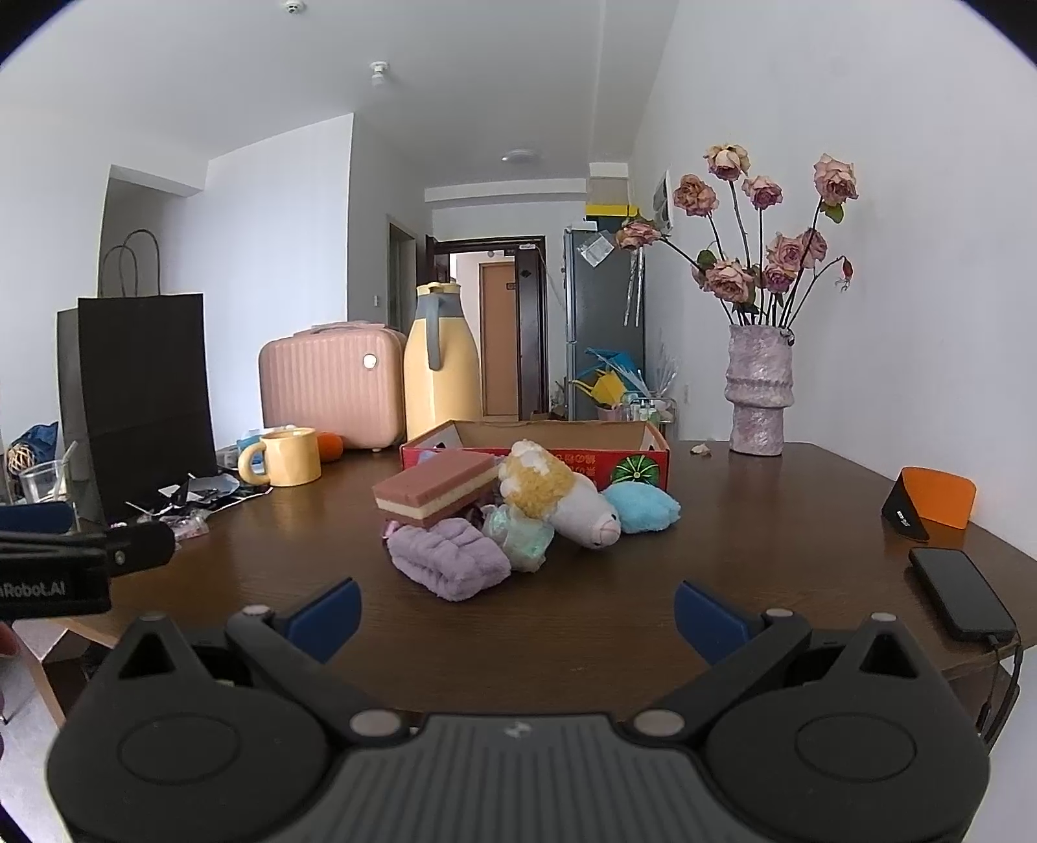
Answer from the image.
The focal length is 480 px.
object length the yellow-and-white plush @ (x=538, y=484): 12.2 cm
the yellow-and-white plush @ (x=538, y=484) depth (from camera): 40.6 cm
estimated width of the yellow-and-white plush @ (x=538, y=484): 5.1 cm
direct distance the yellow-and-white plush @ (x=538, y=484)–the vase @ (x=757, y=390): 57.9 cm
the mug @ (x=290, y=452) distance from viewpoint: 67.7 cm
farther from viewpoint the vase @ (x=757, y=390) vs the blue plush @ (x=646, y=508): The vase
